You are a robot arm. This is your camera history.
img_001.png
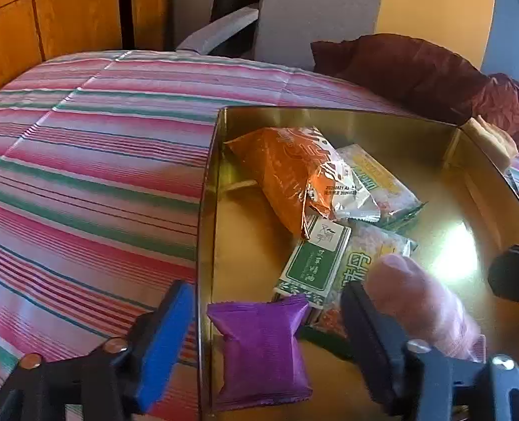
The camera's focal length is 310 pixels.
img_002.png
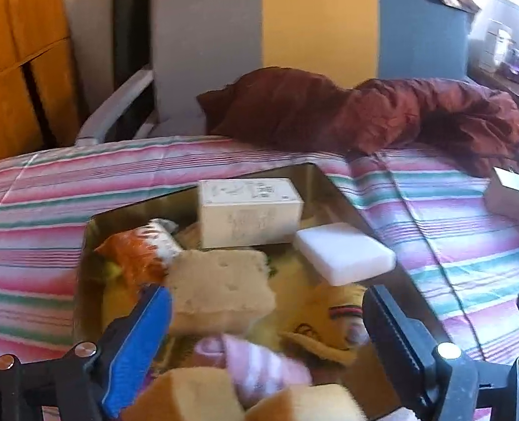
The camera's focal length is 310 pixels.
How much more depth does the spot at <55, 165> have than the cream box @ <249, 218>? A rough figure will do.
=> Roughly 20cm.
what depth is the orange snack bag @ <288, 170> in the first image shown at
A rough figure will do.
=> I'd say 22cm.
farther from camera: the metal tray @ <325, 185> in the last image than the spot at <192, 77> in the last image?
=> Nope
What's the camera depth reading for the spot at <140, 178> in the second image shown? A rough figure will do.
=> I'd estimate 44cm.
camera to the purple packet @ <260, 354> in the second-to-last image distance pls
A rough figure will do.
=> Roughly 15cm from the viewpoint.
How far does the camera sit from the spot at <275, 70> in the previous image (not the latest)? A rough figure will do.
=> The camera is 46cm from the spot at <275, 70> in the previous image (not the latest).
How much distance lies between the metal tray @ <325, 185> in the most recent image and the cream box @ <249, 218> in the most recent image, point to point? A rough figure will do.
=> Looks like 11cm.
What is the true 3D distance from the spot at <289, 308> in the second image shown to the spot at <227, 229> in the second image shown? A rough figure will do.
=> Roughly 10cm in a straight line.
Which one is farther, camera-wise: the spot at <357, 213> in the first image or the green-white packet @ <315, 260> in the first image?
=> The more distant is the spot at <357, 213> in the first image.
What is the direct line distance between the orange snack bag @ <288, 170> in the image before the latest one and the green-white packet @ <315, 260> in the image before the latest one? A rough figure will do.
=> That's roughly 7cm.
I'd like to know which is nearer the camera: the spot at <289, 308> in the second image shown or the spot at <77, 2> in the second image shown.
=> That's the spot at <289, 308> in the second image shown.
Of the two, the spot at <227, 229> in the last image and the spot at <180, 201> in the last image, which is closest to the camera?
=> Looks like the spot at <227, 229> in the last image.
